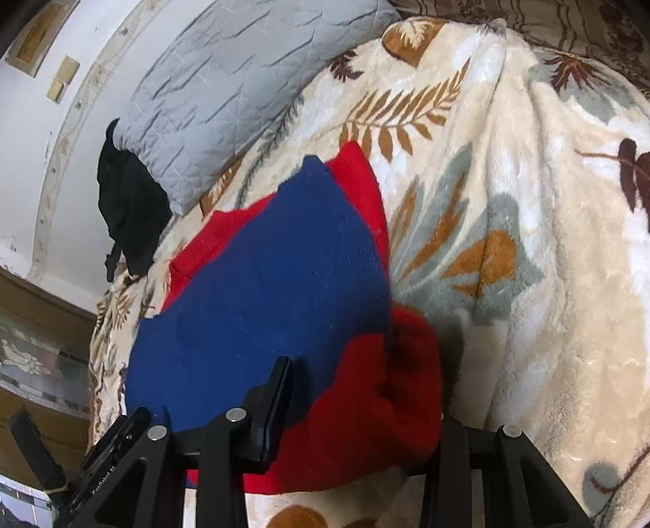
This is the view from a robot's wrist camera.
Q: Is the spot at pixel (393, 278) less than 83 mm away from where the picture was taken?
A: no
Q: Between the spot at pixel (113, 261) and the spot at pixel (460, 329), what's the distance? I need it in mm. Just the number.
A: 1150
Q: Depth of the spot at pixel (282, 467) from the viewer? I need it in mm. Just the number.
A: 100
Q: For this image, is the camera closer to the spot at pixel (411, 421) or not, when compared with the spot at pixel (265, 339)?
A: yes
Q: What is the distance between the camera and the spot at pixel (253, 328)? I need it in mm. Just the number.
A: 164
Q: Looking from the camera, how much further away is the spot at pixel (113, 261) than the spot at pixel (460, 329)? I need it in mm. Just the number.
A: 725
